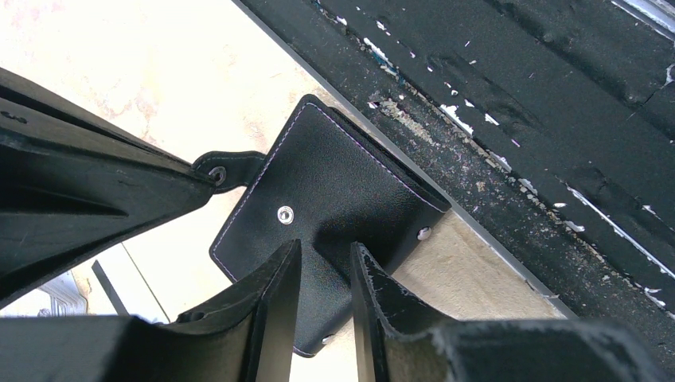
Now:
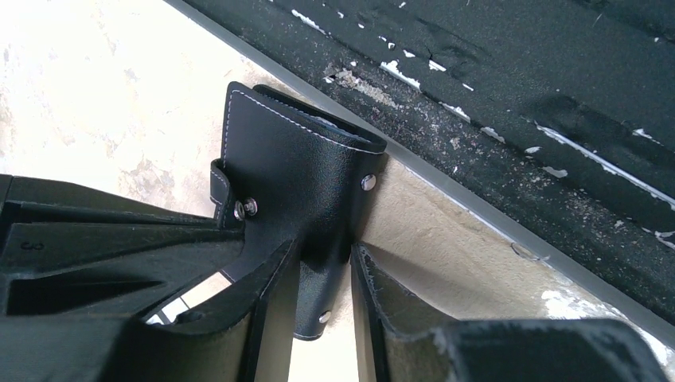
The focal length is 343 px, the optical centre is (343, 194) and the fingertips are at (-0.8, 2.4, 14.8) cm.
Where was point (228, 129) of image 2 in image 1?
[286, 135]
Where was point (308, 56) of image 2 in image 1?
[357, 79]
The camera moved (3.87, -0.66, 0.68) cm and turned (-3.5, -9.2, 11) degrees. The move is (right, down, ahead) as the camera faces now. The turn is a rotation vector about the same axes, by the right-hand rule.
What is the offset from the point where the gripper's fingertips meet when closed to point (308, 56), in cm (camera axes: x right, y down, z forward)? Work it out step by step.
Same point in image 1: (357, 79)
Lens distortion: small
Corrected for the turn = (357, 79) rotated by (3.5, 9.2, -11) degrees = (388, 47)
Parallax in x = 388 - 308 = 80 px
Pixels from centre = 388 - 343 = 45 px
Depth = (focal length * move right - pixels from centre * move ahead) / parallax = (343 * 3.87 - 45 * 0.68) / 80 = (1327.41 - 30.6) / 80 = 1296.81 / 80 = 16.2 cm
Right of the camera = (x - centre x) * depth / focal length = (308 - 343) * 16.2 / 343 = -1.7 cm
Down from the camera = (y - centre y) * depth / focal length = (56 - 194) * 16.2 / 343 = -6.5 cm
Offset = (right, down, depth) - fingertips = (-1.7, -6.5, 16.2) - (-0.8, 2.4, 14.8) = (-0.9, -8.9, 1.4) cm
Between the fingers? no
